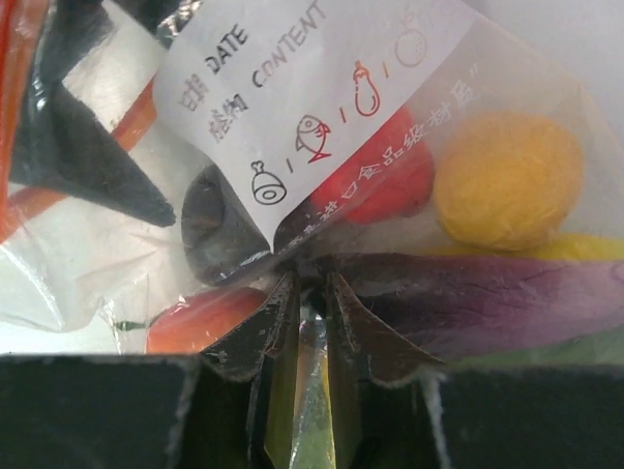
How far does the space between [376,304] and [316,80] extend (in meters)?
0.086

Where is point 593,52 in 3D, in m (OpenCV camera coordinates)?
(0.143, -0.093, 0.202)

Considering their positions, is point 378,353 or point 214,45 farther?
point 214,45

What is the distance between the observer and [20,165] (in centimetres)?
15.2

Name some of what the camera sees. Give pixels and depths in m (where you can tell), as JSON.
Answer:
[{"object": "yellow ball", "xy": [510, 177]}, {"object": "purple eggplant", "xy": [500, 296], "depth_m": 0.161}]

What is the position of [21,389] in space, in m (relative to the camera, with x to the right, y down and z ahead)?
(-0.024, 0.013, 0.033)

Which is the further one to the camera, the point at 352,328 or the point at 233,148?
the point at 233,148

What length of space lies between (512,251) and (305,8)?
0.122 m

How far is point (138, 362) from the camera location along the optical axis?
0.112 feet

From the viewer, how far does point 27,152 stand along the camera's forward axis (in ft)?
0.495

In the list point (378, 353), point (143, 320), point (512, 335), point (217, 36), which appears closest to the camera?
point (378, 353)

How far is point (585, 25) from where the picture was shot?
20.1 cm

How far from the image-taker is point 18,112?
0.146 meters

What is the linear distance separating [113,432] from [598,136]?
9.72 inches

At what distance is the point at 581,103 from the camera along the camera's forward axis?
0.204 metres

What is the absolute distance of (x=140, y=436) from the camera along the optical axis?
0.101 feet

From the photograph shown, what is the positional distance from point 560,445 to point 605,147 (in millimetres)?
228

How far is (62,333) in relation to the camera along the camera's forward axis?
0.236 metres
